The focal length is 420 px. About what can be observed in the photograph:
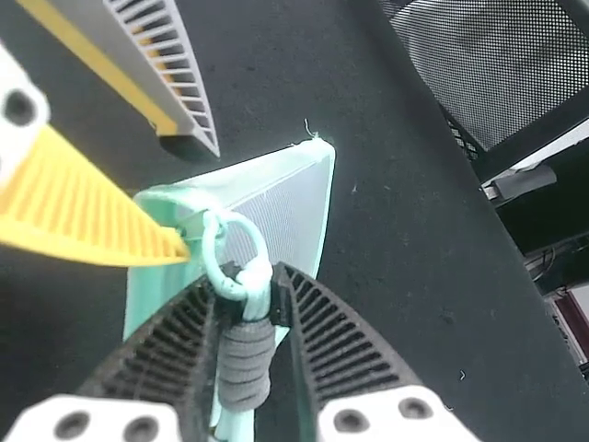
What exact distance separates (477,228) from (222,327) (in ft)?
1.328

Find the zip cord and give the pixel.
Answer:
[240,354]

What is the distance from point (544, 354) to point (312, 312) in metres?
0.413

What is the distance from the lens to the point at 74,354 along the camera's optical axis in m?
0.250

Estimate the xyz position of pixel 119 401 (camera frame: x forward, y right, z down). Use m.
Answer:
(0.073, -0.029, 0.032)

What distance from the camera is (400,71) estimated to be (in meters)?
0.508

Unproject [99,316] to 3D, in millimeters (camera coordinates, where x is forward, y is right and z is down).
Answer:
(265, -119, 64)

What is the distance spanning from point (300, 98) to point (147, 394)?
0.375 meters

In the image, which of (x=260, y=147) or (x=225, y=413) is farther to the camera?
(x=260, y=147)

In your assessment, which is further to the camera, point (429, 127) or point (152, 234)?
point (429, 127)

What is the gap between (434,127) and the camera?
490 millimetres

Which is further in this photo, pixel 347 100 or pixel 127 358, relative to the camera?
pixel 347 100

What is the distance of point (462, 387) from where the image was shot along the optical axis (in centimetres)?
35.6

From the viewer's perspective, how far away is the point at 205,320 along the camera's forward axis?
0.097 metres

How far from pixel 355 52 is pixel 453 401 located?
37.6 cm

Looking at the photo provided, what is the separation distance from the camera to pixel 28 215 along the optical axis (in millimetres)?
71

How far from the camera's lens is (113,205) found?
0.091 metres

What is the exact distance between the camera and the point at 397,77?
19.68 inches
